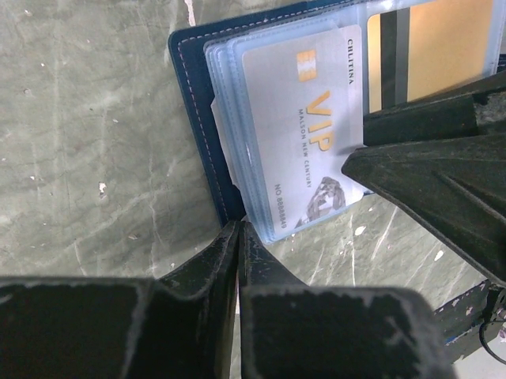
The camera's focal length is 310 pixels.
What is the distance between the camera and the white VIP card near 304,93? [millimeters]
128 mm
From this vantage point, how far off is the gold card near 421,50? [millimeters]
143 mm
